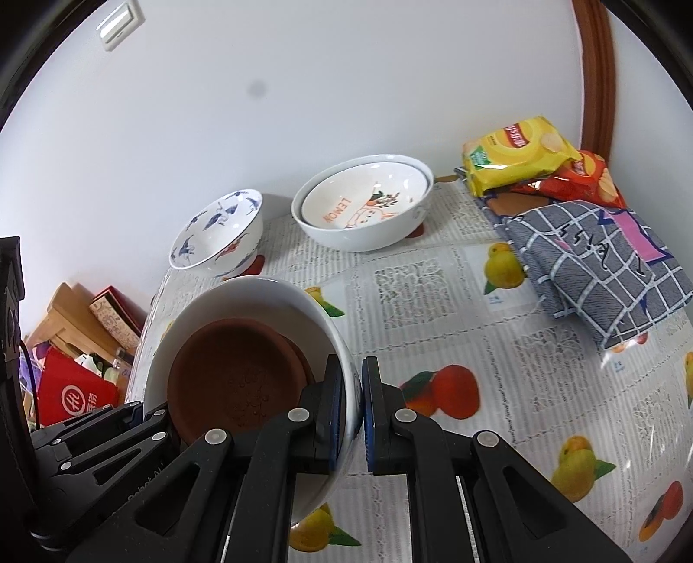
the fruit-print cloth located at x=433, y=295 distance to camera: 285 millimetres
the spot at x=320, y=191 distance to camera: 391 millimetres
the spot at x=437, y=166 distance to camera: 418 millimetres
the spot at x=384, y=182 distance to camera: 395 millimetres
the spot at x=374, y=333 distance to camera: 275 millimetres
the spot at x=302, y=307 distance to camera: 121 millimetres
